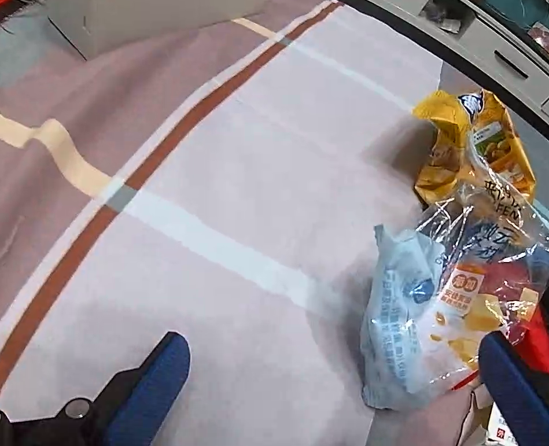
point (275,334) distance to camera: 0.149 m.
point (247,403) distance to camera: 0.129 m.
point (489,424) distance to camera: 0.127 m.
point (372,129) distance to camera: 0.250 m.
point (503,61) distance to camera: 1.385 m.
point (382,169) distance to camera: 0.229 m.
